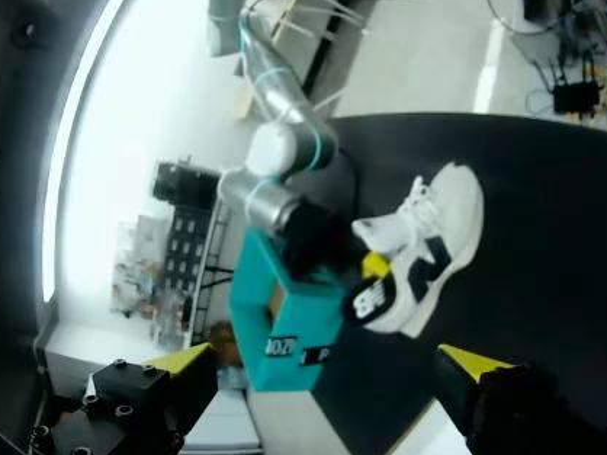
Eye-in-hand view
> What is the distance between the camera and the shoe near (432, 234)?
In camera coordinates, the shoe near (432, 234) has a depth of 16.0 in.
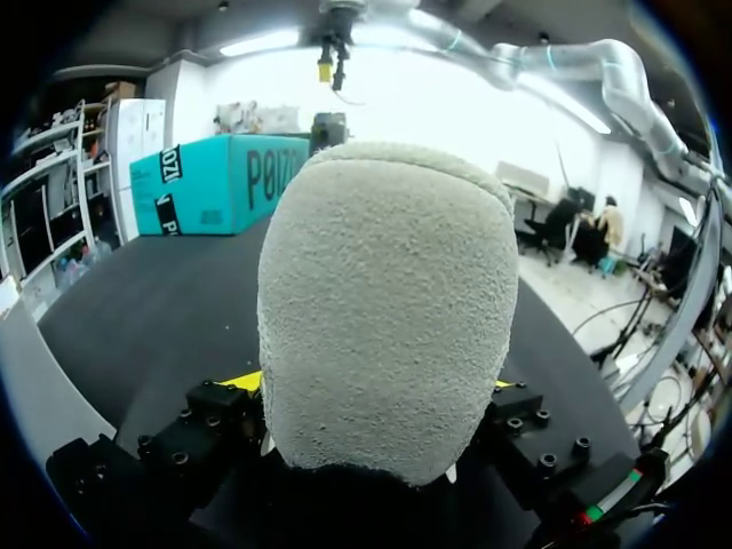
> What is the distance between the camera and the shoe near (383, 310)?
In camera coordinates, the shoe near (383, 310) has a depth of 2.0 in.
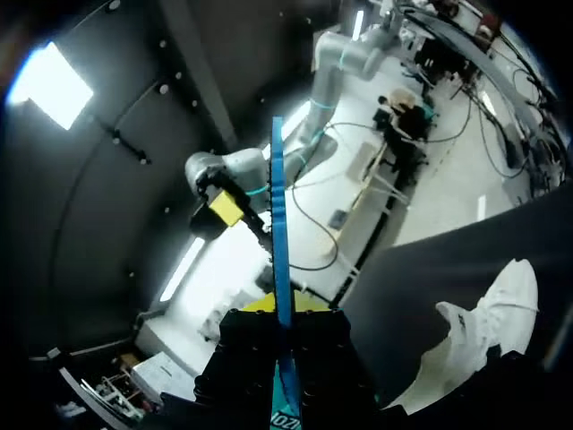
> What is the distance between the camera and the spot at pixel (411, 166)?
In camera coordinates, the spot at pixel (411, 166) has a depth of 113.7 in.
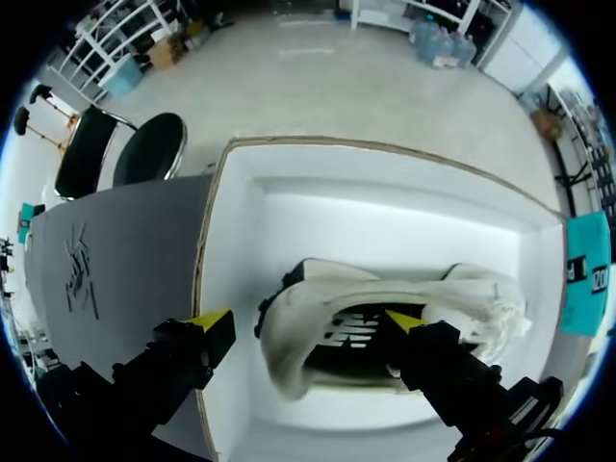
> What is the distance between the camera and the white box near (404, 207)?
In camera coordinates, the white box near (404, 207) has a depth of 7.6 in.
